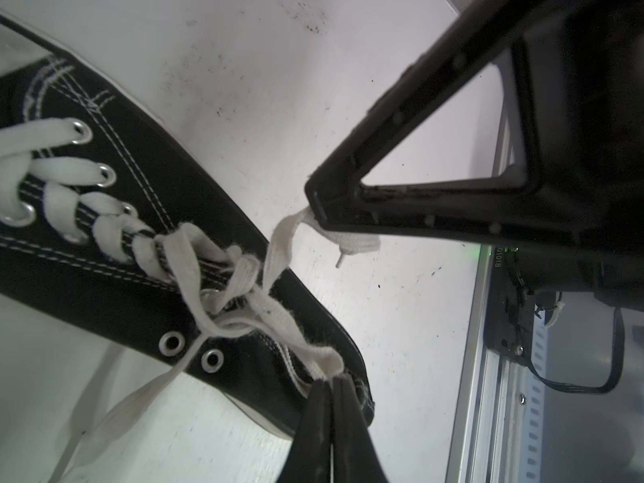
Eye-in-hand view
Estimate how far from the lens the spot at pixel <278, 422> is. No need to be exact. About 13 cm.
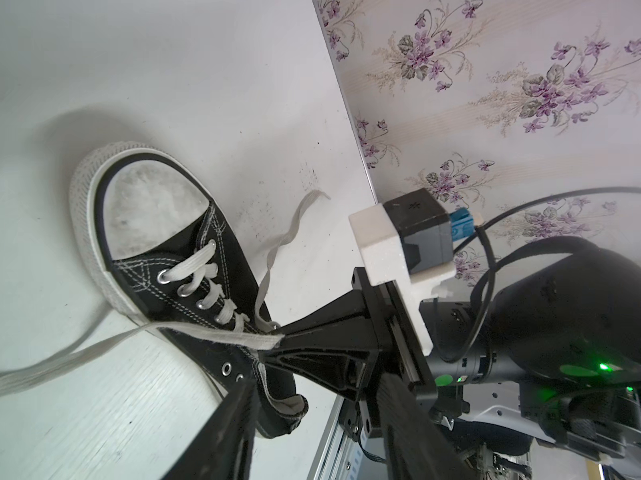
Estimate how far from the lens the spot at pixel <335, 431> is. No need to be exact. About 39 cm.
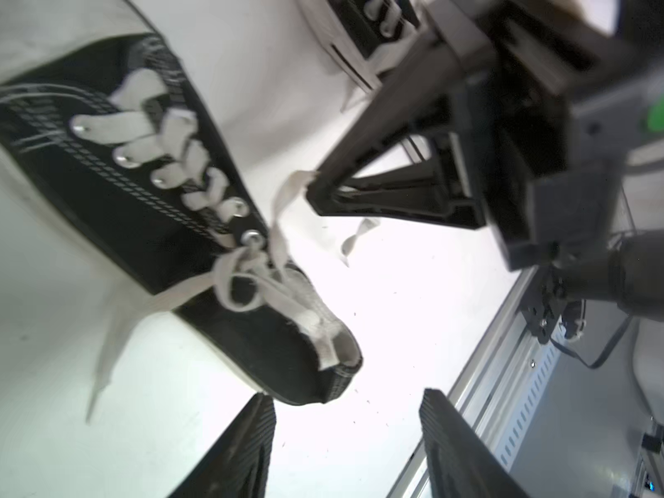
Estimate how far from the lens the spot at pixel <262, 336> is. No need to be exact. About 17 cm.
